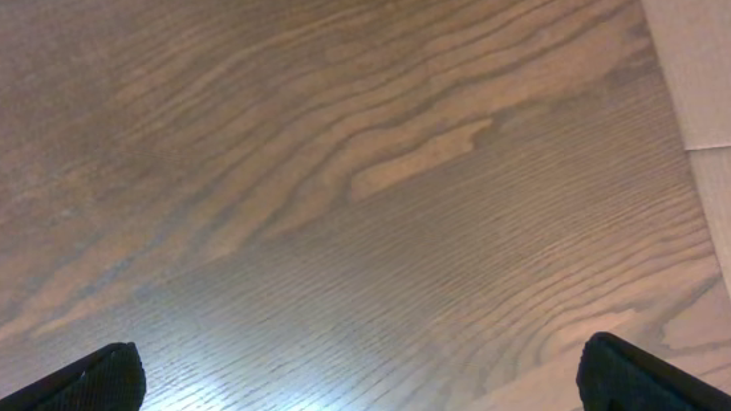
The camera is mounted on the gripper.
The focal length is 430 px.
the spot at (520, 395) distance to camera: 33.8 centimeters
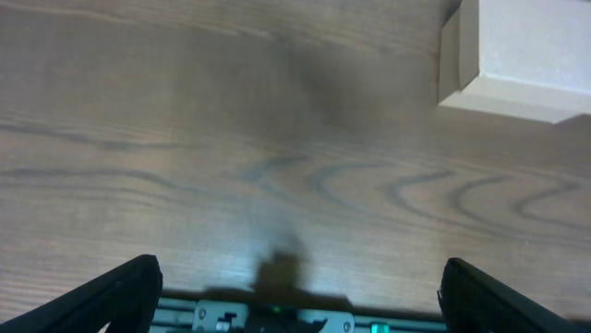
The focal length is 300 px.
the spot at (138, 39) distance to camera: 45.7 centimeters
